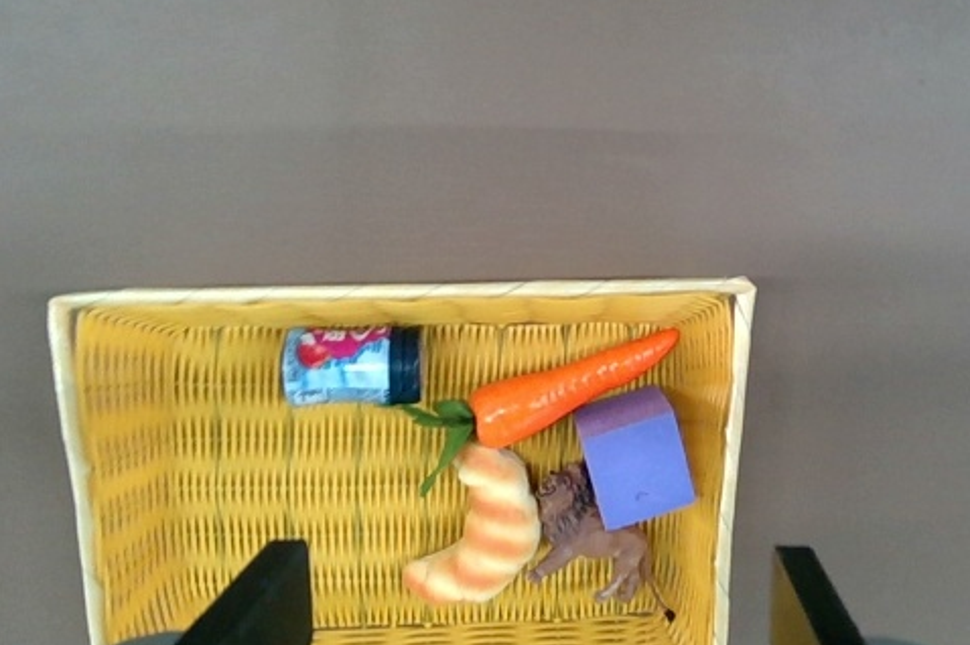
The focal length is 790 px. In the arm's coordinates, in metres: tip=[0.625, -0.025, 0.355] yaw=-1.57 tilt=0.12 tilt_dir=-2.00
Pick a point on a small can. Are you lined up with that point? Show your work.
Small can: at (327, 364)
Spot straight below the gripper: (520, 298)
Gap right in the image ≈ -0.113 m
Gap up in the image ≈ -0.038 m
Image right, in the arm's axes = (cos(yaw), sin(yaw)) = (cos(-1.57), sin(-1.57)) = (0.001, -1.000)
Image up, in the arm's axes = (-sin(yaw), cos(yaw)) = (1.000, 0.001)
Move = gap right × image right + gap up × image up = -0.113 × (0.001, -1.000) + (-0.038) × (1.000, 0.001) = (-0.038, 0.113) m
New position = tip + move = (0.625, -0.025) + (-0.038, 0.113) = (0.587, 0.088) m
Length of the move = √((-0.038)² + 0.113²) = 0.119 m
Lined up (within 0.02 m)? 0.119 ≥ 0.02, so no
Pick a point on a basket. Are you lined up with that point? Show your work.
Basket: at (197, 467)
Spot straight below the gripper: (520, 298)
Gap right in the image ≈ -0.211 m
Gap up in the image ≈ -0.116 m
Image right, in the arm's axes = (cos(yaw), sin(yaw)) = (cos(-1.57), sin(-1.57)) = (0.001, -1.000)
Image up, in the arm's axes = (-sin(yaw), cos(yaw)) = (1.000, 0.001)
Move = gap right × image right + gap up × image up = -0.211 × (0.001, -1.000) + (-0.116) × (1.000, 0.001) = (-0.116, 0.211) m
New position = tip + move = (0.625, -0.025) + (-0.116, 0.211) = (0.509, 0.186) m
Length of the move = √((-0.116)² + 0.211²) = 0.241 m
Lined up (within 0.02 m)? 0.241 ≥ 0.02, so no
